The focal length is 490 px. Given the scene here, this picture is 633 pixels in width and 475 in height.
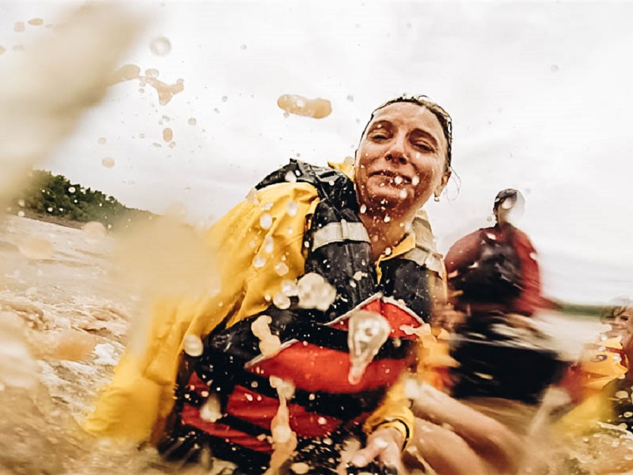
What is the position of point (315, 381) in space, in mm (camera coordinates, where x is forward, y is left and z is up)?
(867, 2, -254)

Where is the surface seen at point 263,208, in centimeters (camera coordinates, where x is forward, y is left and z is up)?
(88, 10, 5)

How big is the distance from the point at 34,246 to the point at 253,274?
0.43m

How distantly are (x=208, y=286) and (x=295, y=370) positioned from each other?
211mm

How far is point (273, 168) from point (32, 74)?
48 centimetres

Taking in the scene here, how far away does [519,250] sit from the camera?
104 cm

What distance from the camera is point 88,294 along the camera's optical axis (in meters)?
1.01

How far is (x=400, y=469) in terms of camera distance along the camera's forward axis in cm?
94

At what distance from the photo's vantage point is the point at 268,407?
88 cm

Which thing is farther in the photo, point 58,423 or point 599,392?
point 599,392

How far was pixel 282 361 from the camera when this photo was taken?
85cm

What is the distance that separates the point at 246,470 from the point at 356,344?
12.7 inches

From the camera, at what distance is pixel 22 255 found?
36.8 inches

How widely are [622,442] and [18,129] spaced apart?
4.92ft

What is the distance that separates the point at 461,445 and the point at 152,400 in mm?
644

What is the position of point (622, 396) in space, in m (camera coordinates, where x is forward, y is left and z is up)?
(1.19, -0.74, -0.38)

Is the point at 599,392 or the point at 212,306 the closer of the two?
the point at 212,306

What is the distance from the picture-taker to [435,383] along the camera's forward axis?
1.00 m

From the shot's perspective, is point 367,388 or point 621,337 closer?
point 367,388

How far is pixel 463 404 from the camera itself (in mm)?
1037

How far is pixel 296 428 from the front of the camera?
0.91 meters
